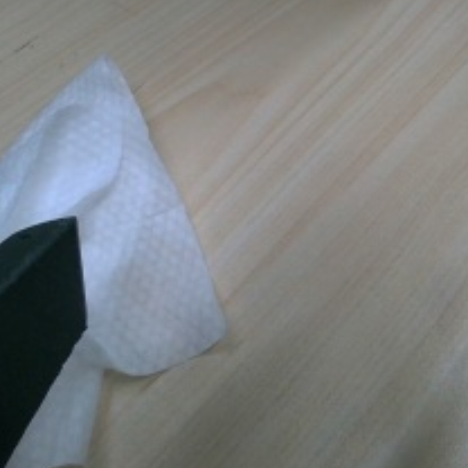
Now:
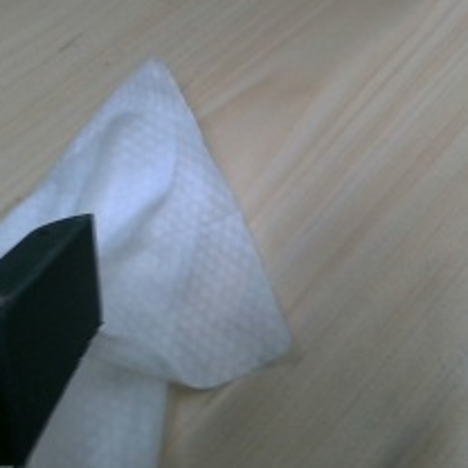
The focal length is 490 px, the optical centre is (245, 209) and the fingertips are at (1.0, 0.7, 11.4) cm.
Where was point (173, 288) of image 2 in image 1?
[113, 278]
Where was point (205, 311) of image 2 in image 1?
[145, 301]
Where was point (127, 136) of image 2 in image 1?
[73, 129]
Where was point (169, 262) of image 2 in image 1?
[110, 252]
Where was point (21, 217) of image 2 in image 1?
out of view
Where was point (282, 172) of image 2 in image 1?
[227, 169]
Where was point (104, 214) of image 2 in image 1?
[47, 205]
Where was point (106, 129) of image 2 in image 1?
[52, 121]
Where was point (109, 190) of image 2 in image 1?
[52, 181]
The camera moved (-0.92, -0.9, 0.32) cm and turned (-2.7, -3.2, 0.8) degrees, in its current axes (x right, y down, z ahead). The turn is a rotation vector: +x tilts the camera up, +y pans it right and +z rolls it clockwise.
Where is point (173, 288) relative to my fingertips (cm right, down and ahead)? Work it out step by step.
Same point in image 1: (113, 278)
Lens distortion: small
With the camera's turn undone = (113, 278) rotated by (2.7, 3.2, -0.8) degrees = (143, 255)
Disparity in y = 255 - 288 = -33 px
Pixels from centre = 255 - 209 = 46 px
Depth = (focal length * move down - pixels from centre * move ahead) / disparity = (490 * (-0.9) - 46 * 0.32) / (-33) = (-441 - 14.72) / (-33) = -455.72 / (-33) = 13.8 cm
Right of the camera = (x - centre x) * depth / focal length = (173 - 245) * 13.8 / 490 = -2.0 cm
Down from the camera = (y - centre y) * depth / focal length = (288 - 209) * 13.8 / 490 = 2.2 cm
Offset = (right, down, depth) - fingertips = (-2.0, 2.2, 13.8) - (1.0, 0.7, 11.4) = (-3.0, 1.5, 2.4) cm
Would the fingertips close on that exact spot? no
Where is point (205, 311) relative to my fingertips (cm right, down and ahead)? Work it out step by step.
Same point in image 1: (145, 301)
Lens distortion: small
With the camera's turn undone = (145, 301) rotated by (2.7, 3.2, -0.8) degrees = (175, 278)
Disparity in y = 278 - 311 = -33 px
Pixels from centre = 278 - 209 = 69 px
Depth = (focal length * move down - pixels from centre * move ahead) / disparity = (490 * (-0.9) - 69 * 0.32) / (-33) = (-441 - 22.08) / (-33) = -463.08 / (-33) = 14.0 cm
Right of the camera = (x - centre x) * depth / focal length = (205 - 245) * 14.0 / 490 = -1.1 cm
Down from the camera = (y - centre y) * depth / focal length = (311 - 209) * 14.0 / 490 = 2.9 cm
Offset = (right, down, depth) - fingertips = (-1.1, 2.9, 14.0) - (1.0, 0.7, 11.4) = (-2.1, 2.2, 2.6) cm
Would the fingertips close on that exact spot? no
